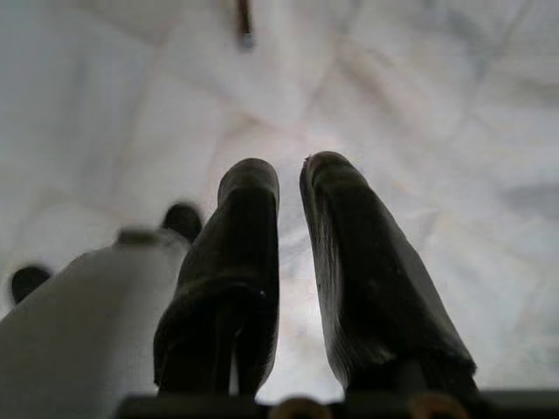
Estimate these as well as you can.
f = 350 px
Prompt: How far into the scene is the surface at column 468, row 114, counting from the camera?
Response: About 758 mm

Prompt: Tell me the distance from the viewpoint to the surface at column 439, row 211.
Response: About 733 mm

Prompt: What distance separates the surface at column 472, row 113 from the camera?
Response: About 763 mm

